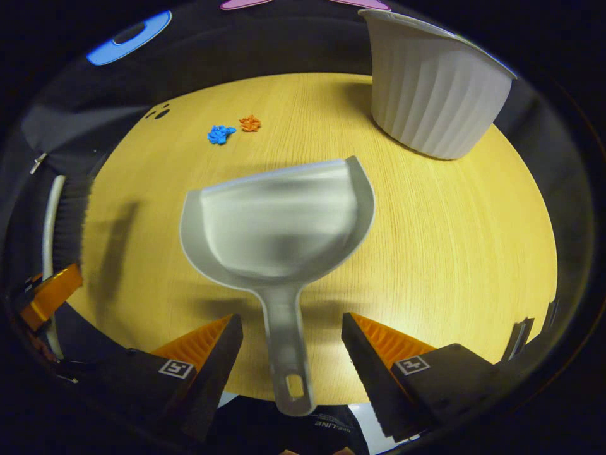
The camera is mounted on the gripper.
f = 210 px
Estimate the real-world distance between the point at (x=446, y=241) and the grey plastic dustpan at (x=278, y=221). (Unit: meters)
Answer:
About 0.198 m
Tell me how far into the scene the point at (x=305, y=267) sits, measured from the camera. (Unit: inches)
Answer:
About 7.4 in
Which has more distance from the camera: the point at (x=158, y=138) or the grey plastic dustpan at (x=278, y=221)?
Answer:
The point at (x=158, y=138)
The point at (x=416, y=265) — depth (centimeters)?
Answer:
About 18.8 cm
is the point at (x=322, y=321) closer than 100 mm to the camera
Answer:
Nope
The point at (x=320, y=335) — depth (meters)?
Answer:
About 0.167 m
